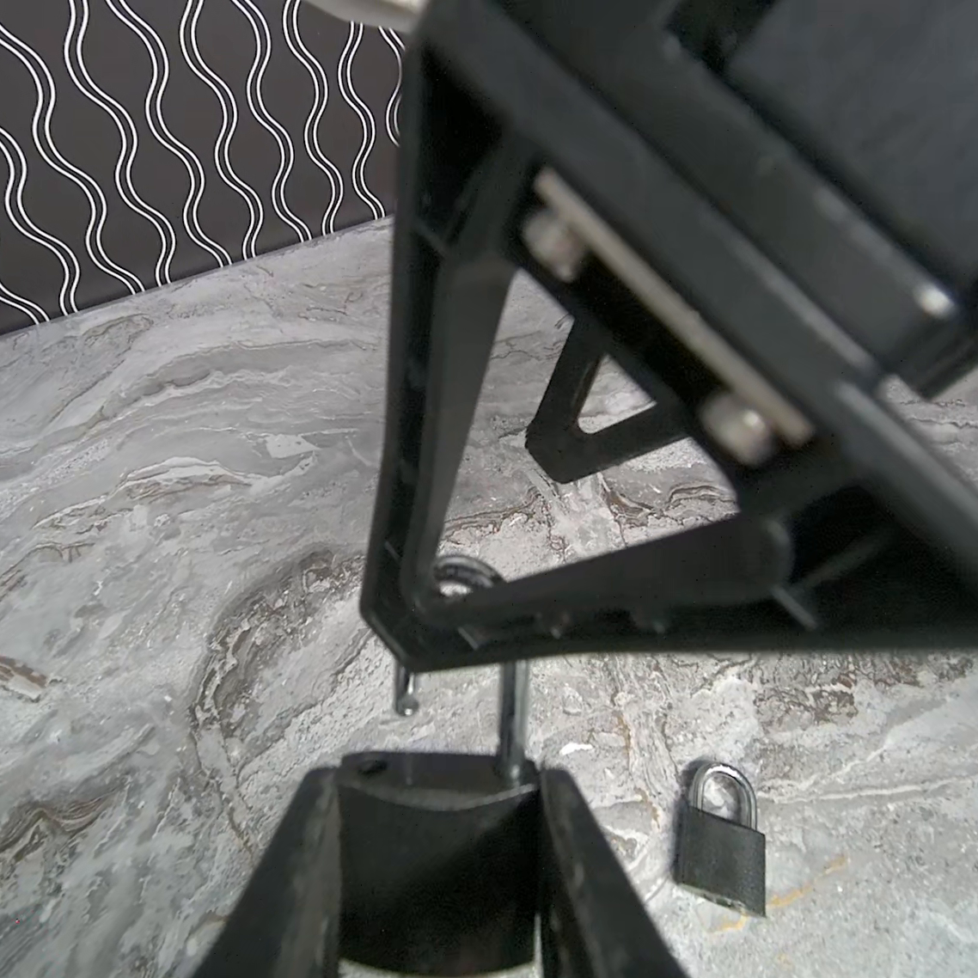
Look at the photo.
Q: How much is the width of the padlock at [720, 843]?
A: Probably around 0.035 metres.
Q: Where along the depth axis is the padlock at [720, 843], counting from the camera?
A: It's about 0.235 metres away.
